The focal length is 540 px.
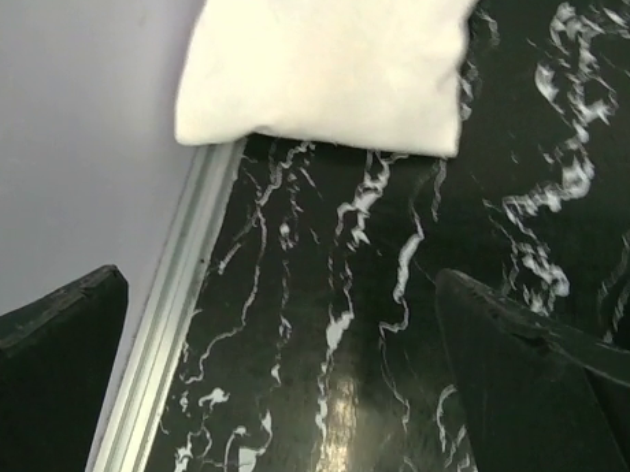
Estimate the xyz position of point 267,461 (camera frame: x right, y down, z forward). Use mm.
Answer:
(-33, 154, 370)

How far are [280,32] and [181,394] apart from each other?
0.919 ft

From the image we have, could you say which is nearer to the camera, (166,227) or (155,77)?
(155,77)

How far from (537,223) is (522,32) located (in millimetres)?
149

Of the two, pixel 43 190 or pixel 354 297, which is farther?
pixel 354 297

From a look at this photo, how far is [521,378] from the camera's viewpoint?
0.101 metres

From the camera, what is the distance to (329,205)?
15.86 inches

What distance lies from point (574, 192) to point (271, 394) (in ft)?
0.822

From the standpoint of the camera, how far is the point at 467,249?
37.4 cm

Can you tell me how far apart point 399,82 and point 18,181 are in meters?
0.259

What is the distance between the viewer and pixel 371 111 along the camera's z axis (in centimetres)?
38.4

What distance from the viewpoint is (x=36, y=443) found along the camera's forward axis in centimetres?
9.5

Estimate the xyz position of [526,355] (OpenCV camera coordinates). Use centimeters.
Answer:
(3.8, 2.1, 9.8)

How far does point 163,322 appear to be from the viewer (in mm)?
410

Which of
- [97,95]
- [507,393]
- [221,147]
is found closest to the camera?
[507,393]

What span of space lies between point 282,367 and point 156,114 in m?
0.218

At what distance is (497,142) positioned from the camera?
38.6 centimetres

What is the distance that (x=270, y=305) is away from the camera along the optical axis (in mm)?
395

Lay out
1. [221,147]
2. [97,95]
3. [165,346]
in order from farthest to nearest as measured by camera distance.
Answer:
1. [221,147]
2. [165,346]
3. [97,95]

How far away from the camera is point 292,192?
0.412 meters

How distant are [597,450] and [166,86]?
404 millimetres

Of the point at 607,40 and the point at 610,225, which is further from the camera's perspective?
the point at 607,40

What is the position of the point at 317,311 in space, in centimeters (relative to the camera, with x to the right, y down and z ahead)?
(0.1, 5.4, 38.7)
